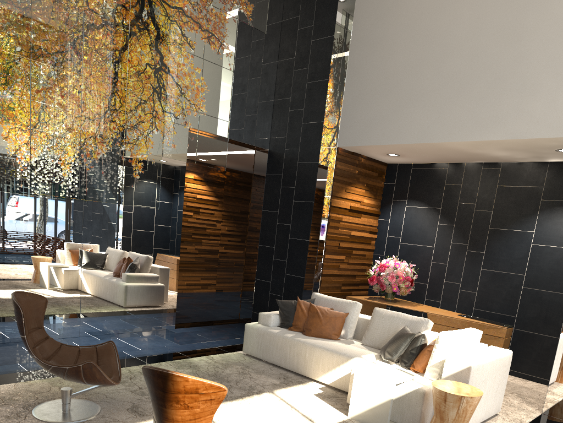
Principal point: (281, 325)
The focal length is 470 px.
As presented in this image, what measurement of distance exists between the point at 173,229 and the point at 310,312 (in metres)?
2.41

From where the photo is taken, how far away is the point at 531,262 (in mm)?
6185

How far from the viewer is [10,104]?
410 cm

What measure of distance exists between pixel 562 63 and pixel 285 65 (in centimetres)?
390

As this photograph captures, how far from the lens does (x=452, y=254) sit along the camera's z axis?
6.90m

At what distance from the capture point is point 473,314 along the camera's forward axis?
22.1 ft

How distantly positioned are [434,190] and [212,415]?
5989 mm

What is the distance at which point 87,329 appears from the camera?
19.7 ft

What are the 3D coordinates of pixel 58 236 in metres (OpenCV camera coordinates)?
(-2.59, -1.03, 5.50)

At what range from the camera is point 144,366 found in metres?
2.26

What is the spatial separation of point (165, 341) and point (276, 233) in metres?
2.56

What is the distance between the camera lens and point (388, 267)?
688 centimetres

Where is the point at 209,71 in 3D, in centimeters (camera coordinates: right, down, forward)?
(-82, -289, 542)

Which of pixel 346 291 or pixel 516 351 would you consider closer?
pixel 516 351

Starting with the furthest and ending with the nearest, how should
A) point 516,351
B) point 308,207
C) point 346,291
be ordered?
point 346,291, point 308,207, point 516,351

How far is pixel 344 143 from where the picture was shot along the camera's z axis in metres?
6.52

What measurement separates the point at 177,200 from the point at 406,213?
346 cm

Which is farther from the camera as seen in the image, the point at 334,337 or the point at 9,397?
the point at 334,337

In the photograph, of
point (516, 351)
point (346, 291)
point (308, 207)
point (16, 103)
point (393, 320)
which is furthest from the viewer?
point (346, 291)

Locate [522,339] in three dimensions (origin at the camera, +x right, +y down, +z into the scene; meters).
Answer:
(3.21, 0.19, 6.32)

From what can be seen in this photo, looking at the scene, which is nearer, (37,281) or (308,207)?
(37,281)

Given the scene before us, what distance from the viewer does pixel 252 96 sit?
7.05 metres

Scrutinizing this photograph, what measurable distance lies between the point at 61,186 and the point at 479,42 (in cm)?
469
